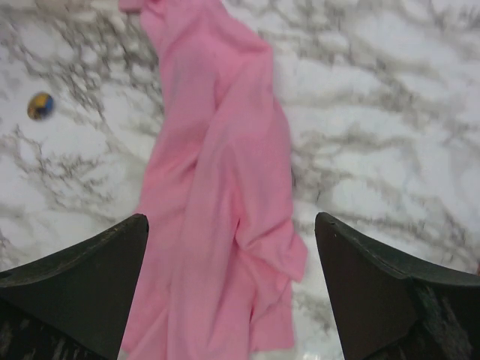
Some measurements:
(1) how far to the clothing at [226, 254] from the fingertips
Report lengths in inches.
Solution: The separation between the fingertips and the clothing at [226, 254] measures 7.1 inches.
